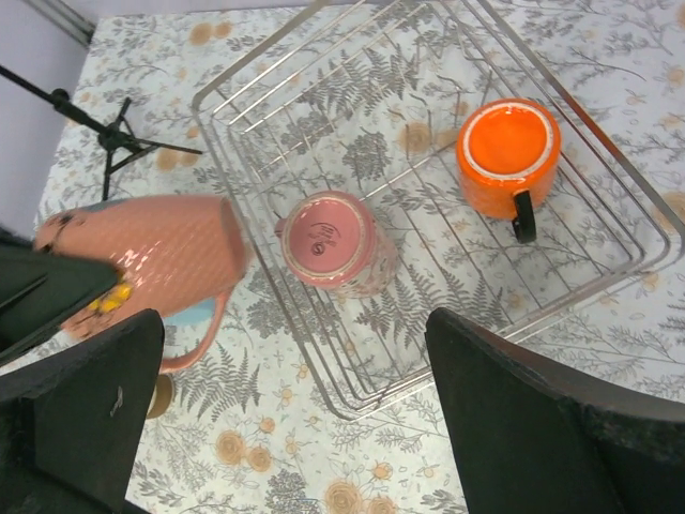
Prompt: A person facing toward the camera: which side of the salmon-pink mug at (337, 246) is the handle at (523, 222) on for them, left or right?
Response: left

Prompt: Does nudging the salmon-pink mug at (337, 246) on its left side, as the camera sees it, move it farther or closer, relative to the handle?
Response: closer

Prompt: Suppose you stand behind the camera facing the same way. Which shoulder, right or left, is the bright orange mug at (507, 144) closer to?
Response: right

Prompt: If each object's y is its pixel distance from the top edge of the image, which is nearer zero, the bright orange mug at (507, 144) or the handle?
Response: the bright orange mug

